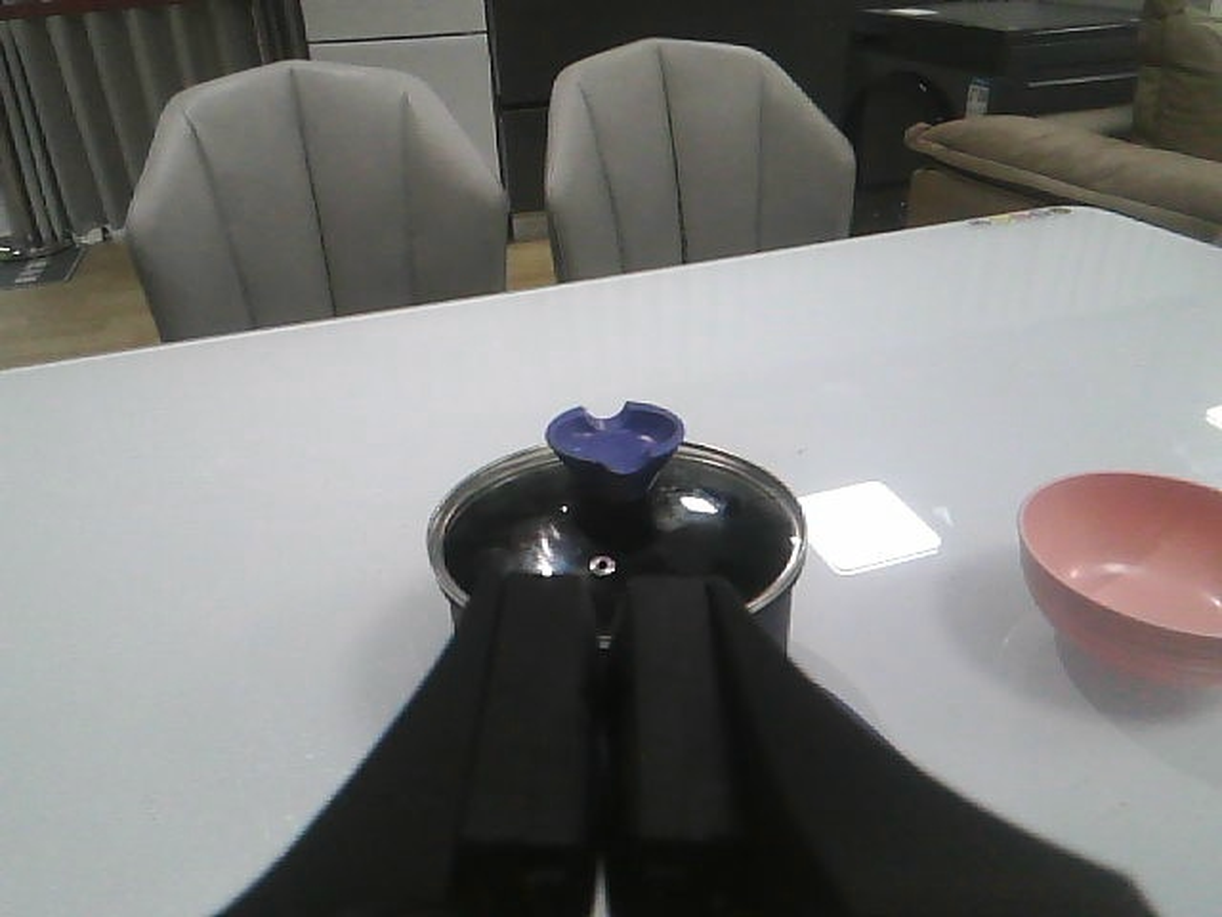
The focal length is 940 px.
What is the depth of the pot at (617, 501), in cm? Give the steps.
Real size ≈ 16.9 cm
Edges: (430, 524), (802, 524)
Apparent size = 802 - 430 = 372 px
Depth = focal length × real size / apparent size = 940 × 16.9 / 372 = 42.7 cm
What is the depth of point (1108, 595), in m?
0.493
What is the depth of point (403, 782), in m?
0.079
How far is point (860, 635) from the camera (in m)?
0.487
